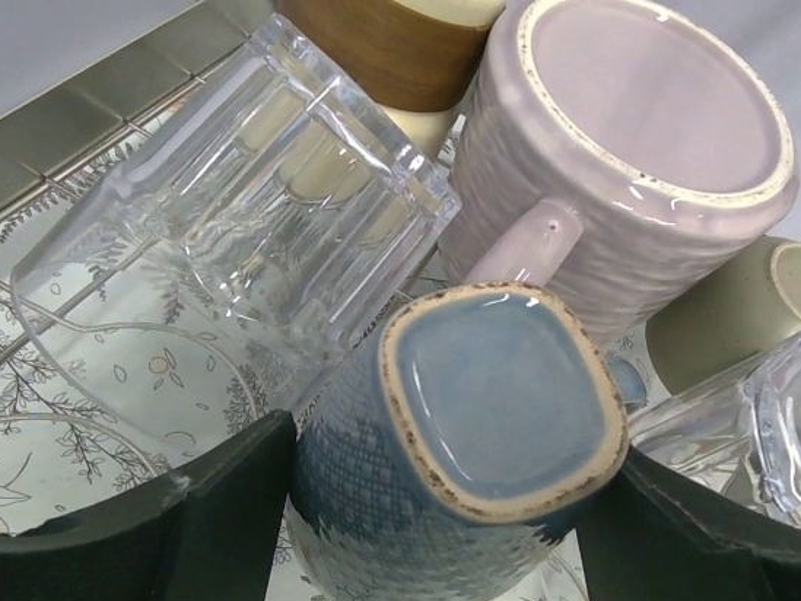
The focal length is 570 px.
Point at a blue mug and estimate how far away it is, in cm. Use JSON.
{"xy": [460, 438], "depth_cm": 9.2}
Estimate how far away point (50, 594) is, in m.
0.058
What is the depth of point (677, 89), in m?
0.179
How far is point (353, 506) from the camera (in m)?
0.105
